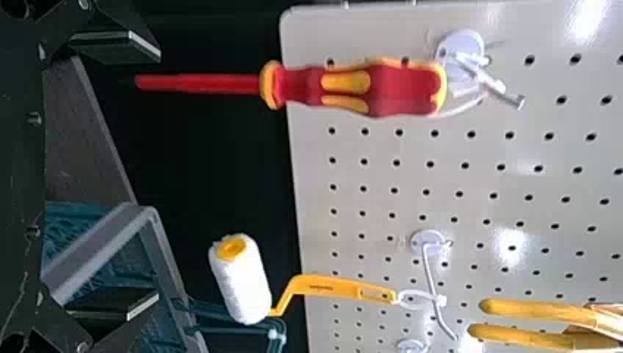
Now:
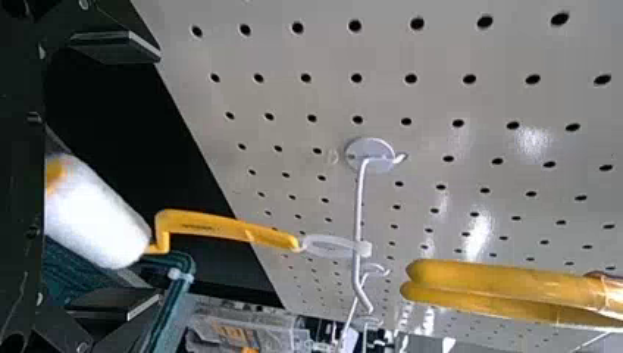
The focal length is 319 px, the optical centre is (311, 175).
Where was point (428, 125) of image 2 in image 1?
[467, 222]
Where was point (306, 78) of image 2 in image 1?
[394, 191]
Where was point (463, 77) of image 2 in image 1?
[490, 194]
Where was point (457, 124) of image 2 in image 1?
[486, 222]
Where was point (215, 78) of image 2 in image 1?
[333, 187]
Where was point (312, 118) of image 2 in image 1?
[392, 215]
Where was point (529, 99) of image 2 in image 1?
[528, 209]
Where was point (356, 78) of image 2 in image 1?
[426, 192]
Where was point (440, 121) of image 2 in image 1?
[475, 219]
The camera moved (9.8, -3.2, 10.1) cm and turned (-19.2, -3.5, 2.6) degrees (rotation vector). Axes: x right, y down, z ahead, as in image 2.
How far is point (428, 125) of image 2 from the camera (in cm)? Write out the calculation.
Same point in image 1: (467, 222)
Lens distortion: small
Without the rotation = (467, 222) rotated by (19.2, 3.5, -2.6) degrees = (494, 106)
Disparity in x = 494 - 428 = 66 px
Pixels from centre = 494 - 311 = 183 px
Depth = (focal length * move right - pixels from centre * move ahead) / disparity = (319 * 9.8 - 183 * 10.1) / 66 = (3126.2 - 1848.3) / 66 = 1277.9 / 66 = 19.4 cm
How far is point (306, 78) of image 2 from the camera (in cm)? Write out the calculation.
Same point in image 1: (394, 191)
Lens distortion: small
Without the rotation = (394, 191) rotated by (19.2, 3.5, -2.6) degrees = (418, 76)
Disparity in x = 418 - 306 = 112 px
Pixels from centre = 418 - 311 = 107 px
Depth = (focal length * move right - pixels from centre * move ahead) / disparity = (319 * 9.8 - 107 * 10.1) / 112 = (3126.2 - 1080.7) / 112 = 2045.5 / 112 = 18.3 cm
